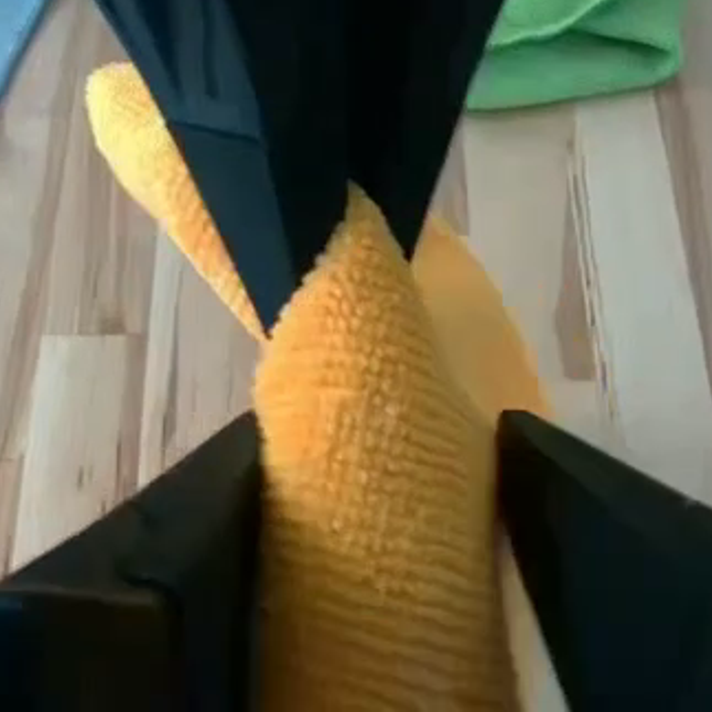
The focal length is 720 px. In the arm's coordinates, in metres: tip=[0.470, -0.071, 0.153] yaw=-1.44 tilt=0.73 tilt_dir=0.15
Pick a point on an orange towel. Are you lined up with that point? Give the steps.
Orange towel: at (371, 448)
Where the gripper would land if lowered vertically: (397, 445)
Error right in the image ≈ -0.005 m
Error up in the image ≈ -0.004 m
Image right, in the arm's axes = (cos(yaw), sin(yaw)) = (cos(-1.44), sin(-1.44)) = (0.130, -0.991)
Image up, in the arm's axes = (-sin(yaw), cos(yaw)) = (0.991, 0.130)
Move = error right · image right + error up · image up = -0.005 · (0.130, -0.991) + (-0.004) · (0.991, 0.130) = (-0.005, 0.004) m
New position = tip + move = (0.470, -0.071) + (-0.005, 0.004) = (0.465, -0.067) m
Length of the move = √((-0.005)² + 0.004²) = 0.006 m
Lined up (within 0.02 m)? 0.006 < 0.02, so yes
